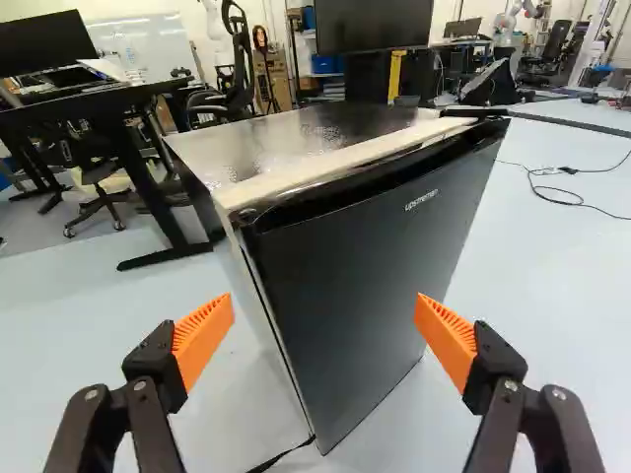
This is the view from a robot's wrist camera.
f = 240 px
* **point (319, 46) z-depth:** 3686 millimetres
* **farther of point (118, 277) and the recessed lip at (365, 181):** point (118, 277)
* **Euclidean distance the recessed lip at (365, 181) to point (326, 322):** 191 millimetres
